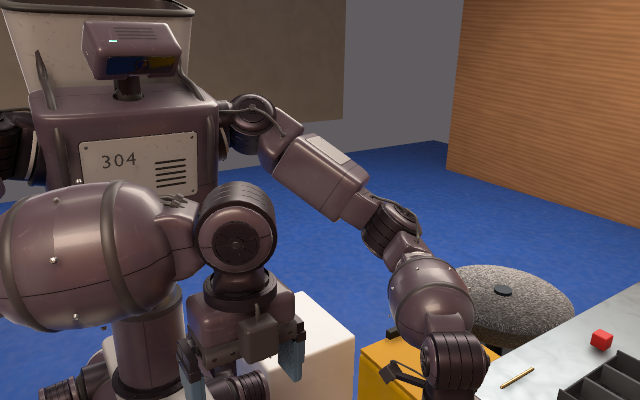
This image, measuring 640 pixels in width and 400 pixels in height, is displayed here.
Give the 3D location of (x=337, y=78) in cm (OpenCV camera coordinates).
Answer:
(30.4, -210.8, 799.0)

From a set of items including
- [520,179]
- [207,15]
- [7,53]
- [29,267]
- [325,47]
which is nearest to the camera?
[29,267]

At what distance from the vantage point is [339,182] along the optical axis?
902 mm

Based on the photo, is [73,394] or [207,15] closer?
[73,394]

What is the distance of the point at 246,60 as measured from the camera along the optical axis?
7007 millimetres

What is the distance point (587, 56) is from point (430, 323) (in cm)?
390.0

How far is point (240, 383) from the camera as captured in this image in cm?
117.4

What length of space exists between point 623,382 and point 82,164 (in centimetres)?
101.8

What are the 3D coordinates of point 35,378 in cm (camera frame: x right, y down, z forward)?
(-121.1, 76.0, 195.9)

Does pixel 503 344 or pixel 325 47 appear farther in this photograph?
pixel 325 47

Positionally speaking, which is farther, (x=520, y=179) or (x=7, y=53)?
(x=7, y=53)

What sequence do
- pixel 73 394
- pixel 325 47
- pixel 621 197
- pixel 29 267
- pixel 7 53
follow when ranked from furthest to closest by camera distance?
1. pixel 325 47
2. pixel 7 53
3. pixel 621 197
4. pixel 73 394
5. pixel 29 267

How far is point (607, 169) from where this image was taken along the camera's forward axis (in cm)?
373.1

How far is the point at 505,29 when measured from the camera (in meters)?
4.28

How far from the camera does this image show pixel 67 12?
2.661 feet

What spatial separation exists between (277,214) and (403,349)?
2.56 m

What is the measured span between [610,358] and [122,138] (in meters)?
0.99

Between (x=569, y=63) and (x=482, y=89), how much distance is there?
88.7 centimetres

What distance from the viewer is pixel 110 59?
72.1cm

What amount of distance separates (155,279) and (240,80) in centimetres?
701.5

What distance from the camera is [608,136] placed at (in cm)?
368.2

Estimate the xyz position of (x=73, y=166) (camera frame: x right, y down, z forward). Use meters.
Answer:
(-0.413, -0.056, 0.771)

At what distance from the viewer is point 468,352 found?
58.4 centimetres
